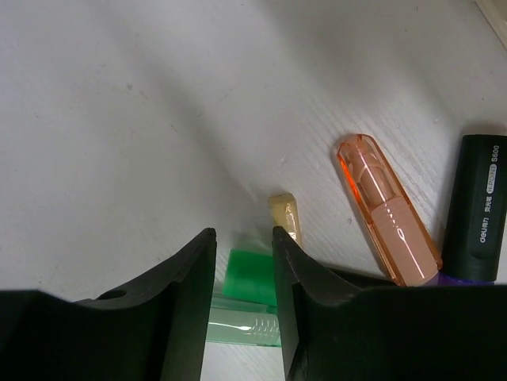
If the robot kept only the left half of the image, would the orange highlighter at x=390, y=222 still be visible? No
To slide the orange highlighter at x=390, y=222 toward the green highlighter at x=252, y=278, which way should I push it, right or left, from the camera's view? Left
